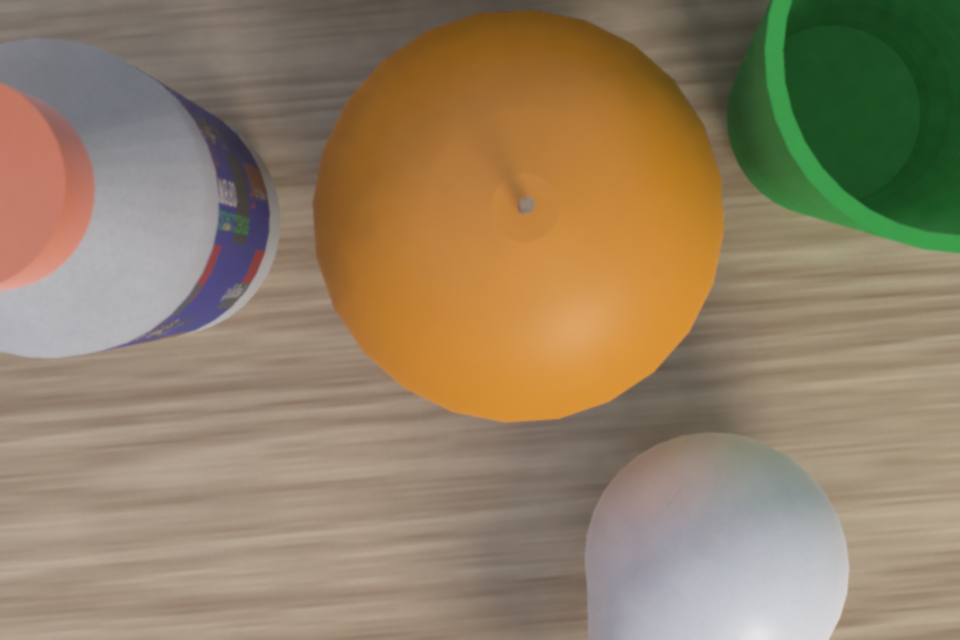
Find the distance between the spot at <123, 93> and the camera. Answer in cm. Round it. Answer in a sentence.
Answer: Along the camera's viewing axis, the spot at <123, 93> is 20 cm out.
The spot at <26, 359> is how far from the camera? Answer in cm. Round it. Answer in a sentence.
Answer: Measured from the camera, the spot at <26, 359> is 28 cm away.
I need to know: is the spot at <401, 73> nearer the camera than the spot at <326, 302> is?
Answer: Yes.
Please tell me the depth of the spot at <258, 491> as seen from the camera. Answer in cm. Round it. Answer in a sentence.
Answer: The spot at <258, 491> is at a depth of 28 cm.
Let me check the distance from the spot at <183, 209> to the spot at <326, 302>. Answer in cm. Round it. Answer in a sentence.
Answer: The spot at <183, 209> and the spot at <326, 302> sit about 9 cm from each other.
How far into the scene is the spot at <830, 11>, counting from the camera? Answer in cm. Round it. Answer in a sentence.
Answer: In this image, the depth of the spot at <830, 11> is roughly 27 cm.
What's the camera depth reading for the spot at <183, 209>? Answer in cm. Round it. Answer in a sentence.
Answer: The camera sees the spot at <183, 209> at a depth of 20 cm.
